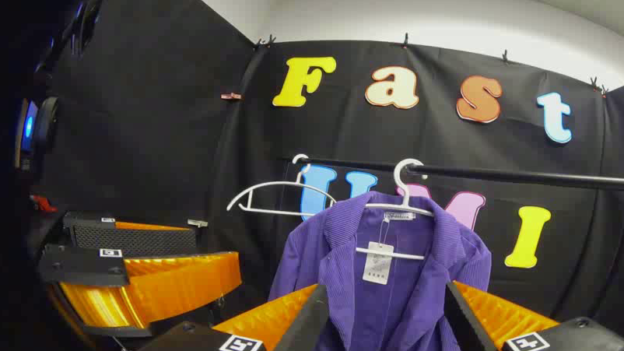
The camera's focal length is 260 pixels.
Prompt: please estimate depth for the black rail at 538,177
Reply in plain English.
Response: It's about 226 mm away.

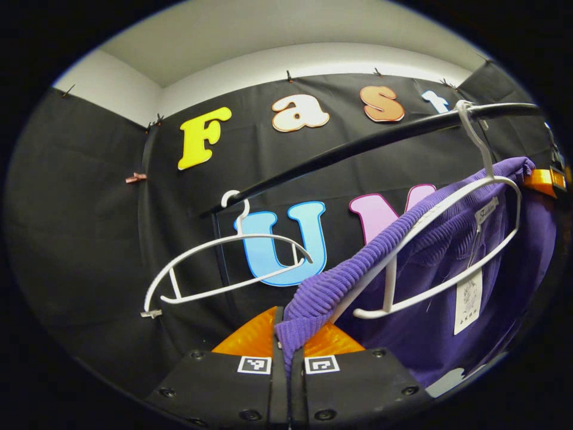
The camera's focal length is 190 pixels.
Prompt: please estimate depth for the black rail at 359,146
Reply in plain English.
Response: It's about 172 mm away.

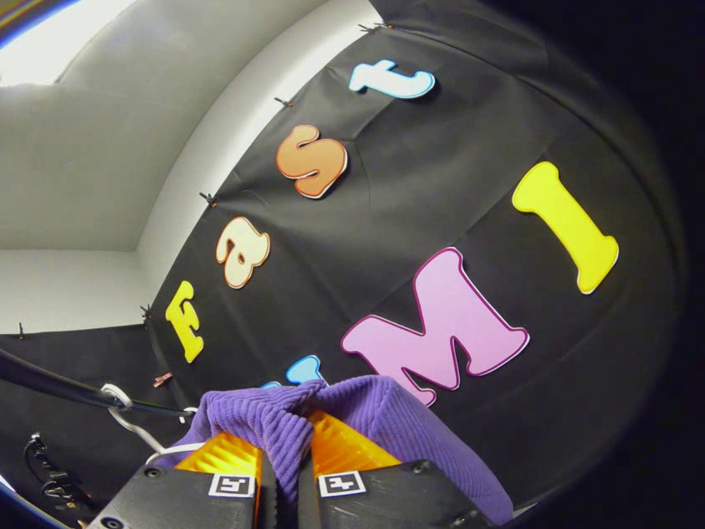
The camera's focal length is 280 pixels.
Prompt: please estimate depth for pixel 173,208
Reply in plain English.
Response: It's about 1322 mm away.

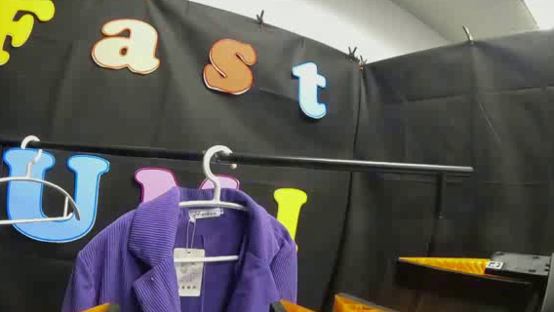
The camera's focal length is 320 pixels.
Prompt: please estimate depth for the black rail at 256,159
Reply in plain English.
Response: It's about 446 mm away.

